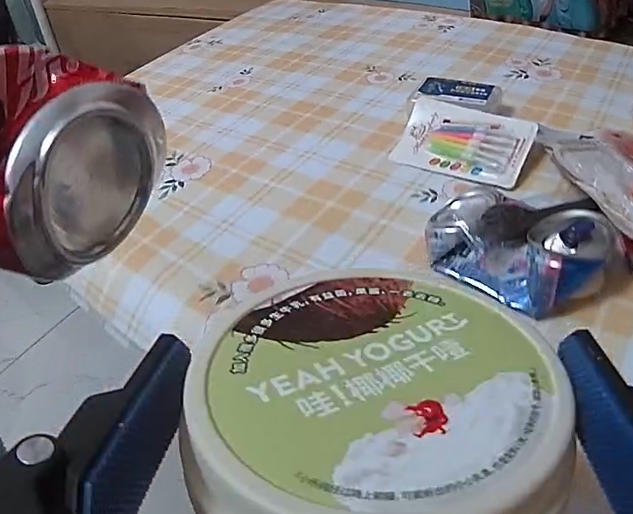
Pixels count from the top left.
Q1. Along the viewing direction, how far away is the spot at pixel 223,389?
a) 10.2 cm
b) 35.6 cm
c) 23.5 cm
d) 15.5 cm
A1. a)

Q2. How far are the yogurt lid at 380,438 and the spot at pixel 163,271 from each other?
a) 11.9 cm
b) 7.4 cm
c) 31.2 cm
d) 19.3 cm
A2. c)

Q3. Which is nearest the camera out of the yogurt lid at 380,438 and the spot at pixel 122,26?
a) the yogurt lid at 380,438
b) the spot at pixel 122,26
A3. a)

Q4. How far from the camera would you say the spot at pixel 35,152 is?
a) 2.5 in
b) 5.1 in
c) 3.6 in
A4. b)

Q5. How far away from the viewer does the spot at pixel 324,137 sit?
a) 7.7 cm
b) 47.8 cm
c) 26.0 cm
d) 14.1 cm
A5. b)

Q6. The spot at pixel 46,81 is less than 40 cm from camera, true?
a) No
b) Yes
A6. b)

